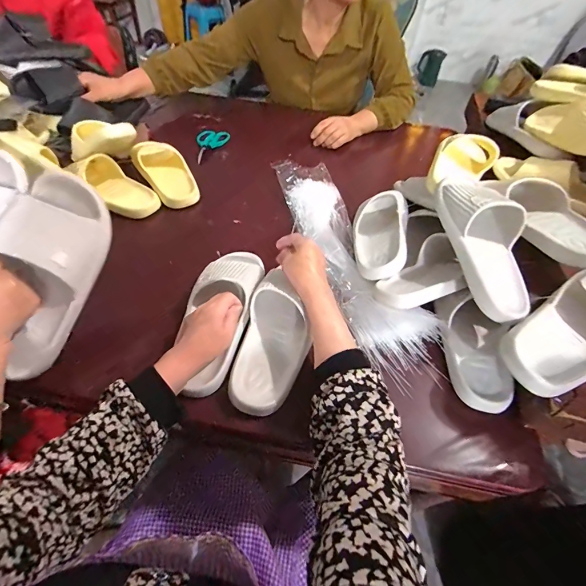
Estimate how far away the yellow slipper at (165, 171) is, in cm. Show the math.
Opposite edges: (144, 141), (191, 206)
Physical size across the view ≈ 18.4 cm
Apparent size = sqrt((191 - 144)^2 + (206 - 141)^2) = 80 px
Focal length ≈ 340 px
Distance from the camera = focal length * physical size / apparent size = 340 * 18.4 / 80 = 78.2 cm
